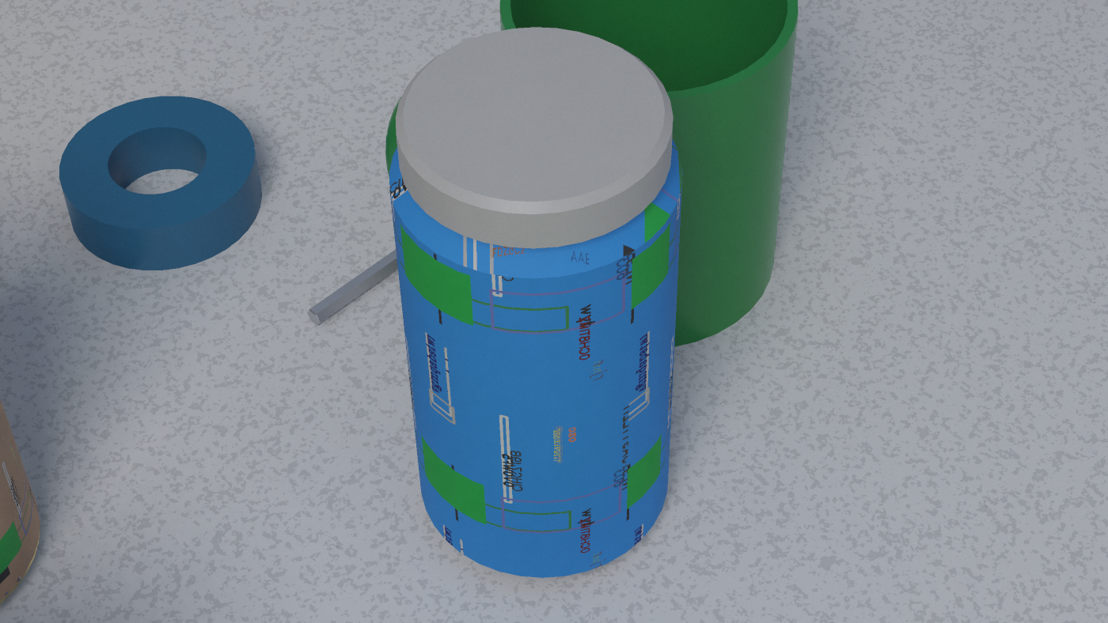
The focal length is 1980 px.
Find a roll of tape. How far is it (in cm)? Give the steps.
Position in the image: (168, 216)
Edges: (67, 206), (256, 159)
Size in pixels = √((256 − 67)² + (206 − 159)²) = 195 px
True size ≈ 6.2 cm
Depth = focal length × true size ÷ size in pixels = 1980 × 6.2 ÷ 195 = 63.0 cm
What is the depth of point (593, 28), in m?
0.62
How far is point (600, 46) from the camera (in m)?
0.48
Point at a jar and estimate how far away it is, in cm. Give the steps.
Position in the image: (539, 295)
Edges: (401, 302), (676, 302)
Size in pixels = 676 − 401 = 275 px
True size ≈ 6.9 cm
Depth = focal length × true size ÷ size in pixels = 1980 × 6.9 ÷ 275 = 49.7 cm
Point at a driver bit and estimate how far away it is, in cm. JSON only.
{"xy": [354, 289], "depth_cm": 62.1}
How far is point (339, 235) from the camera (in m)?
0.65
